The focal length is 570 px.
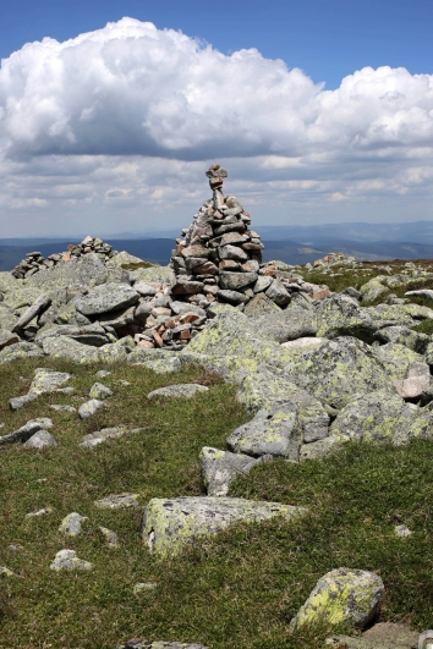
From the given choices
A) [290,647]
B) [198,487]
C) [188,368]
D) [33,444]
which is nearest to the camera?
[290,647]

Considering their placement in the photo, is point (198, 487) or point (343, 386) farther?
point (343, 386)

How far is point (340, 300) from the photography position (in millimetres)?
24362

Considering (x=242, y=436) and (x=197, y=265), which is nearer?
(x=242, y=436)

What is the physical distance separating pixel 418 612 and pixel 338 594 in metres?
1.25

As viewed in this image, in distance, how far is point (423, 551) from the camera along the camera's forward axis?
947cm

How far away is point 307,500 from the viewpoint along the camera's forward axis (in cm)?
1147

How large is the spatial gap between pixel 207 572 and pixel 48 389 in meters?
12.5

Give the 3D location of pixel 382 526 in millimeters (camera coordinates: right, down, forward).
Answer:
(3048, 3714, 10458)

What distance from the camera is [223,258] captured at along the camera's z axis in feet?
107

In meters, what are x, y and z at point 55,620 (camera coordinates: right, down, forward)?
(-2.46, 4.53, 8.63)

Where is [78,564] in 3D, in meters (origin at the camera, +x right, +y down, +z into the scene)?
(-2.47, 4.31, 10.13)

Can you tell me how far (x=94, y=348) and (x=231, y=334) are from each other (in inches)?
261

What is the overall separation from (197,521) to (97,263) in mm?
33613

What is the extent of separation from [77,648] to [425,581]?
528cm

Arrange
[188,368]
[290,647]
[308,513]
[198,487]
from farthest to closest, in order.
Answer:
[188,368] → [198,487] → [308,513] → [290,647]

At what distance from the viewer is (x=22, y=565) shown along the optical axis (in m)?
10.1

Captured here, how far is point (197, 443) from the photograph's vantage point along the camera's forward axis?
1493 centimetres

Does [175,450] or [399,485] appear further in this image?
[175,450]

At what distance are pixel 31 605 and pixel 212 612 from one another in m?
2.91

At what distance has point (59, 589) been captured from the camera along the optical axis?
933cm

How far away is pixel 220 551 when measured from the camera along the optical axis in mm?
10117
